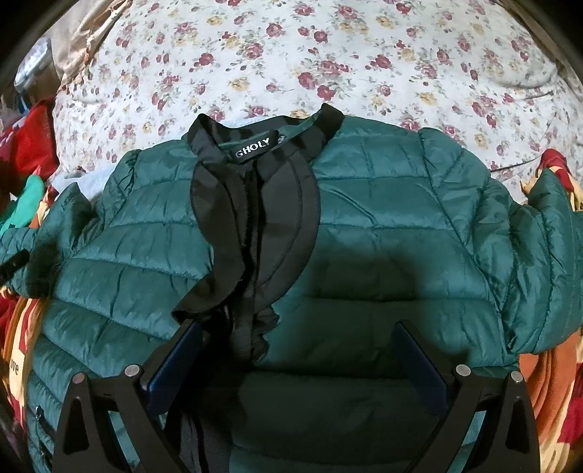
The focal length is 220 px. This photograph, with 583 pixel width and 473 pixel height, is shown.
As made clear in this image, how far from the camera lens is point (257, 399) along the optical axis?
9.9cm

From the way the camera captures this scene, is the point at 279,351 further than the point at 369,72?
No

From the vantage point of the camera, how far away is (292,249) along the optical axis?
153 mm

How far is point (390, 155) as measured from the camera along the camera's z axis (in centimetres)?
17.3

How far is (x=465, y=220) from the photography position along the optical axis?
0.135 m

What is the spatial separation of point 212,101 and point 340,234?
0.885 feet

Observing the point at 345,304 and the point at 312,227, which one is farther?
the point at 312,227

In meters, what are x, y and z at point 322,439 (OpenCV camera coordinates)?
(0.014, 0.090, 0.083)

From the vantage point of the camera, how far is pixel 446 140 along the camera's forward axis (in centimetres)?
16.1

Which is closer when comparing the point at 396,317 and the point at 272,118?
the point at 396,317

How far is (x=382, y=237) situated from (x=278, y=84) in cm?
24.2

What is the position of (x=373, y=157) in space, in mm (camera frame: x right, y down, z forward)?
(71, -89, 177)

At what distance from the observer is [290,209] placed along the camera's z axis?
0.166 metres

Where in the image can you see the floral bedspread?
(328, 55)

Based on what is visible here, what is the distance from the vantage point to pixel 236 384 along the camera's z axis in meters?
0.105

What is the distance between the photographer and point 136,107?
26.6cm

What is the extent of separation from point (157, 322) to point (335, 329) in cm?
11.8

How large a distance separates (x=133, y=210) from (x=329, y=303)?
0.220 meters
